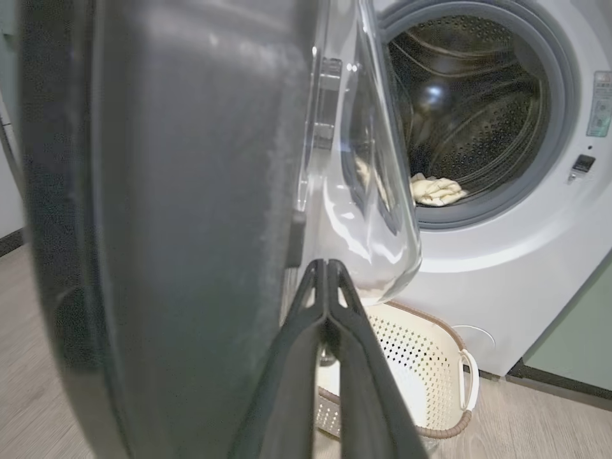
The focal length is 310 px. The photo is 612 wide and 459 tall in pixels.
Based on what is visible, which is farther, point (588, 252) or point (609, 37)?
point (588, 252)

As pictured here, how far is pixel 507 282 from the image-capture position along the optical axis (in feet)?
1.65

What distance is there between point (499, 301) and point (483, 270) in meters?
0.07

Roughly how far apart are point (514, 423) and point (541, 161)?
0.51m

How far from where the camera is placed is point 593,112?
1.152ft

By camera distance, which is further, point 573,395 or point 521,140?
point 573,395

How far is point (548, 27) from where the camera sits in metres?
0.32

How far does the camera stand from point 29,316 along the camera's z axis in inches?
27.60

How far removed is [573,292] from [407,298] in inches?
10.65

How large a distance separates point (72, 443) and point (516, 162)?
32.47 inches

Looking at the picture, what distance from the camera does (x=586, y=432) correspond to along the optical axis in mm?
570

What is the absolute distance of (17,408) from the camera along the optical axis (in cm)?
54.6

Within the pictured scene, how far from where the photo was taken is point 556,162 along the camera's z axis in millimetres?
400

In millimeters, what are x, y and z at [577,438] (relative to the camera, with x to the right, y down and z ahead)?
(532, 414, 558)

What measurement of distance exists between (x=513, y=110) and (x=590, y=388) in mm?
591

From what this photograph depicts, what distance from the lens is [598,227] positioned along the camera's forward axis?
40.5cm

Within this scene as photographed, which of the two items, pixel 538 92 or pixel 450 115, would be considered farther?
pixel 450 115

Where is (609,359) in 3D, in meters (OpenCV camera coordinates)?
(0.554, 0.239, 0.516)

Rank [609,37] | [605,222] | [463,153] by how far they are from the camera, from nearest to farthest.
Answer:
[609,37]
[605,222]
[463,153]

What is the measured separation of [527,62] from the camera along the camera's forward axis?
0.36 m

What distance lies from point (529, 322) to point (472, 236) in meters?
0.20

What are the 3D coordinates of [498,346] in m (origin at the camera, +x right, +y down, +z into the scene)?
(0.377, 0.230, 0.584)

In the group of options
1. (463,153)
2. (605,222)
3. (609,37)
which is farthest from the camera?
(463,153)
